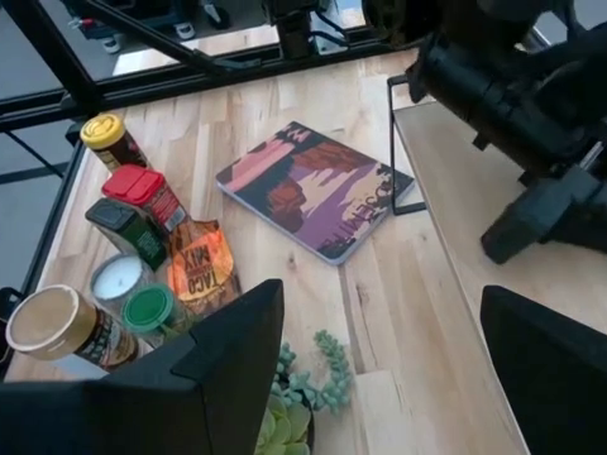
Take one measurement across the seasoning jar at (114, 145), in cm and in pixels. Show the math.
Actual size ≈ 4.3 cm
Endpoints: (98, 156), (130, 136)
Apparent size = √((130 − 98)² + (156 − 136)²) = 38 px
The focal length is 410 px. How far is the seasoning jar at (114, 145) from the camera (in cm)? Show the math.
Distance from the camera = focal length × actual size ÷ apparent size = 410 × 4.3 ÷ 38 = 46.4 cm
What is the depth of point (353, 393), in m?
0.372
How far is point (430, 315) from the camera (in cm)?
40.8
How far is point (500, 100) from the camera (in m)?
0.255
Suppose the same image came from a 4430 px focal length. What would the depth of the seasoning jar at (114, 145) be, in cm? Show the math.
Distance from the camera = focal length × actual size ÷ apparent size = 4430 × 4.3 ÷ 38 = 501.3 cm
